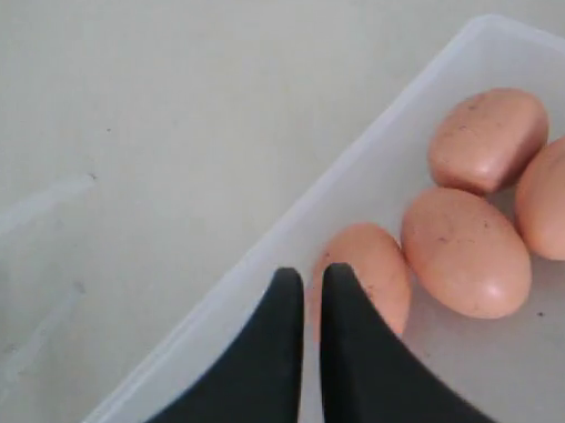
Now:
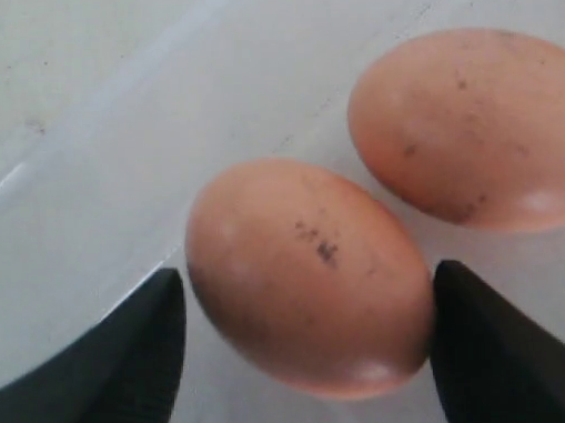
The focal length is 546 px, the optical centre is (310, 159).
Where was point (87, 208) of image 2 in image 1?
[118, 353]
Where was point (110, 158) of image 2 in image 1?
[132, 322]
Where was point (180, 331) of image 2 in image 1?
on the gripper
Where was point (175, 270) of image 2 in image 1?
on the gripper
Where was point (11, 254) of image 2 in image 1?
[74, 383]
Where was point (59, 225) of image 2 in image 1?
[102, 364]
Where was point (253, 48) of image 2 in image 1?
[215, 254]
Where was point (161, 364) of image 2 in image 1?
on the gripper
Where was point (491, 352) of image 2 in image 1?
on the gripper
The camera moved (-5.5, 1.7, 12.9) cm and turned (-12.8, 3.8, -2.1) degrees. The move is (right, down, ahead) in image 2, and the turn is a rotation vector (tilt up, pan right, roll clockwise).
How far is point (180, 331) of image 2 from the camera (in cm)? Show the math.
Same point in image 1: it moves with the camera, so can't triangulate
Depth by eye ≈ 11.3 cm
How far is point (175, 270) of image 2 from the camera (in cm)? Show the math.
Same point in image 1: it moves with the camera, so can't triangulate
Depth by eye ≈ 11.2 cm
